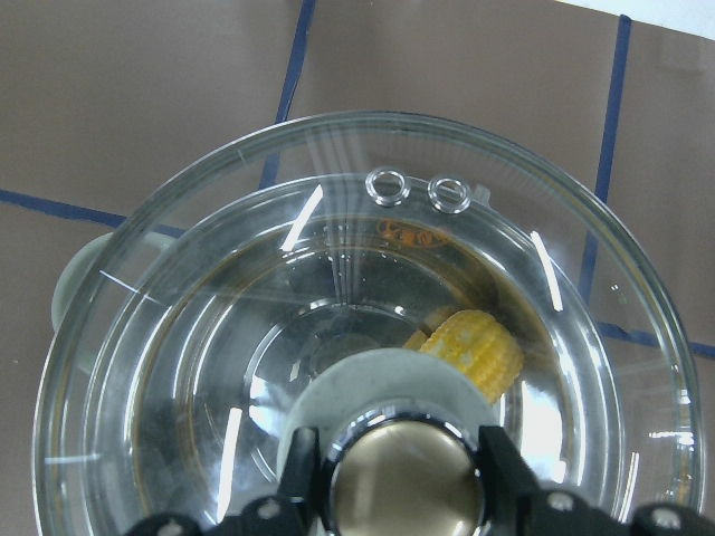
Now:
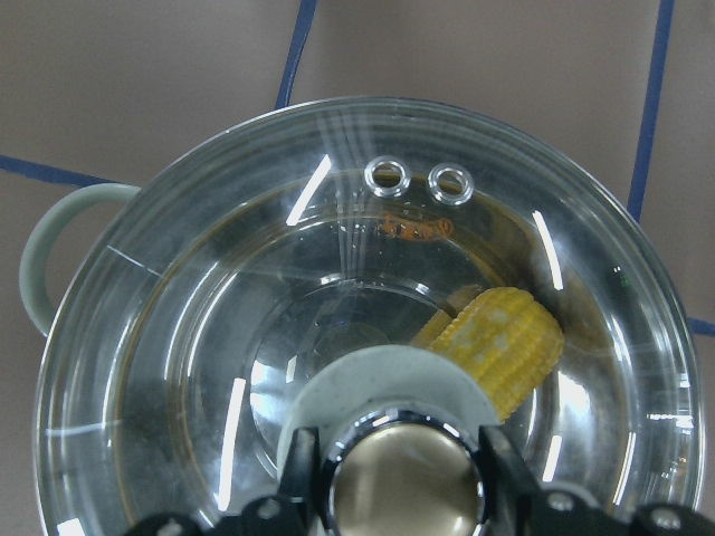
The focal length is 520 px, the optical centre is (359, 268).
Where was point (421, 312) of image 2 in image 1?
[402, 331]
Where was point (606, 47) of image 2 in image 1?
[567, 88]
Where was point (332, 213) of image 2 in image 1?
[321, 246]
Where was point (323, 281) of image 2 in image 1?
[312, 306]
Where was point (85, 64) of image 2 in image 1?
[98, 111]
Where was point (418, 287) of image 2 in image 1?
[398, 310]
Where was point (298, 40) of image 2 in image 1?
[290, 87]
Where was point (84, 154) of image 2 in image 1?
[98, 193]
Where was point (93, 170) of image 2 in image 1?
[110, 206]
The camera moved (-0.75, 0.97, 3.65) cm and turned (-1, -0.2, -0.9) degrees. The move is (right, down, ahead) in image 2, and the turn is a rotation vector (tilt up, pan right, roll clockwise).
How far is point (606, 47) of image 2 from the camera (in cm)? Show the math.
Match in image 1: (567, 88)
Lens distortion: small
With the camera's turn undone = (567, 88) rotated by (1, 0.2, 0.9) degrees = (573, 81)
Disparity in y = 81 − 47 = 34 px
Pixels from centre = 81 − 268 = -187 px
Depth = (focal length × move down − pixels from centre × move ahead) / disparity = (520 × 0.97 − (-187) × 3.65) / 34 = (504.4 − (-682.55)) / 34 = 1186.95 / 34 = 34.9 cm
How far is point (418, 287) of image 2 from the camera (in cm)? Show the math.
Match in image 1: (398, 310)
Lens distortion: small
With the camera's turn undone = (398, 310) rotated by (1, 0.2, 0.9) degrees = (399, 302)
Disparity in x = 399 − 418 = -19 px
Pixels from centre = 399 − 359 = 40 px
Depth = (focal length × move right − pixels from centre × move ahead) / disparity = (520 × (-0.75) − 40 × 3.65) / (-19) = (-390 − 146) / (-19) = -536 / (-19) = 28.2 cm
